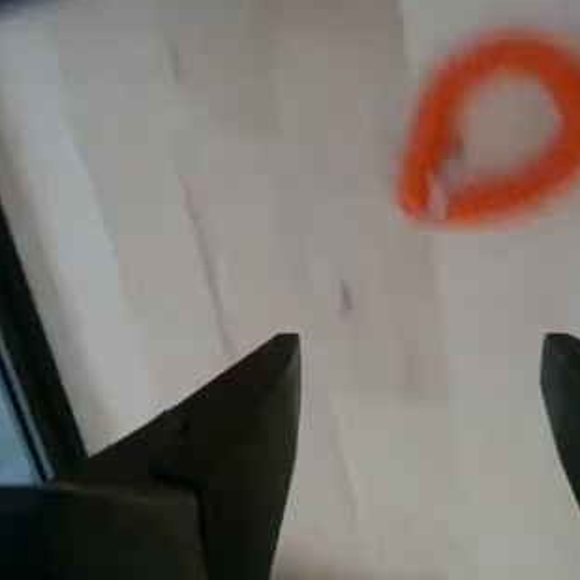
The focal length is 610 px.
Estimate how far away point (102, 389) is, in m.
0.285
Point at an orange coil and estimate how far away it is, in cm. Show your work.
Position in the image: (518, 53)
Edge pixels: (485, 220), (532, 32)
Size in pixels = √((532 - 485)² + (220 - 32)²) = 194 px
Actual size ≈ 5.0 cm
Distance = focal length × actual size / size in pixels = 610 × 5.0 / 194 = 15.7 cm
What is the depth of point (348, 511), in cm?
23.6
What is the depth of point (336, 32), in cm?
17.1
